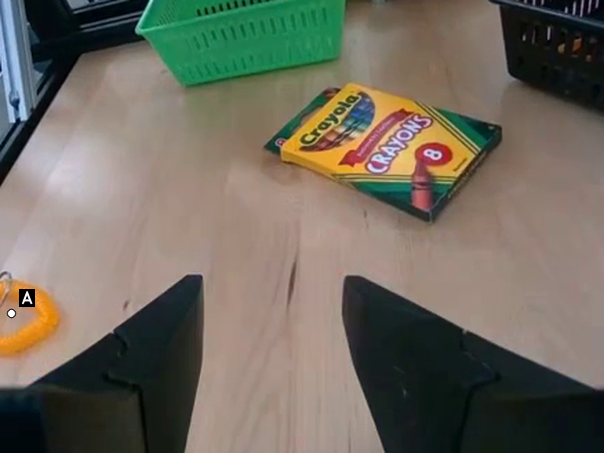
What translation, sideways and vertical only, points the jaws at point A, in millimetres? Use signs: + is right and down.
[-138, +83]

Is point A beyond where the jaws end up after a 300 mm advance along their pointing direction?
no

